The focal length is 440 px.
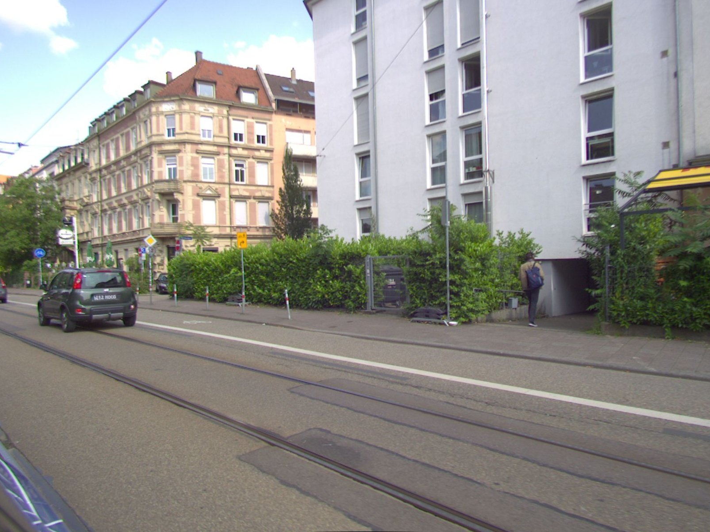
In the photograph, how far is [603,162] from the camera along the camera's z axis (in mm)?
14257

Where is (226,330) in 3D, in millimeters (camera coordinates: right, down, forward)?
(-3321, 1643, 11600)

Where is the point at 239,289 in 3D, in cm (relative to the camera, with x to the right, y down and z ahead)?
(-466, 94, 1812)

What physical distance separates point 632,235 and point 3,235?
5440 centimetres

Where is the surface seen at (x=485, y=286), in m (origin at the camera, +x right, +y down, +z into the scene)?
(3.52, 0.54, 11.86)

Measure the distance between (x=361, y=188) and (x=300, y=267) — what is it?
779 centimetres

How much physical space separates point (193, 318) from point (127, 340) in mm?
5374

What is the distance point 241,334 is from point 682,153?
13.5 m

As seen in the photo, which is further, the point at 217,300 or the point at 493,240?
the point at 217,300

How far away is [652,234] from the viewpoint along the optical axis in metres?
9.27

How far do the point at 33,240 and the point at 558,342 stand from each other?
56627mm

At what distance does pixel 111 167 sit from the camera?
147 ft

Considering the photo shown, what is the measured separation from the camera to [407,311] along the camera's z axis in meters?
12.5

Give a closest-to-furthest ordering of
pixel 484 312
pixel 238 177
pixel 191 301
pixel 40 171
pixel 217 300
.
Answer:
pixel 484 312
pixel 217 300
pixel 191 301
pixel 238 177
pixel 40 171

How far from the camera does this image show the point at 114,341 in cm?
979

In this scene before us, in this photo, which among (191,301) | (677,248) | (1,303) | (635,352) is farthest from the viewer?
(1,303)

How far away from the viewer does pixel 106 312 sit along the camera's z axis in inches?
405

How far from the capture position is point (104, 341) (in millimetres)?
9739

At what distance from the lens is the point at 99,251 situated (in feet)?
157

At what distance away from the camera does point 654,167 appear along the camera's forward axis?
13.3m

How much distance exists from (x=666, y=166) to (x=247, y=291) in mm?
15133

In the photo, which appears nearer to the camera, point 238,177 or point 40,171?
point 238,177

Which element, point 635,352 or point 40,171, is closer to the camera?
point 635,352
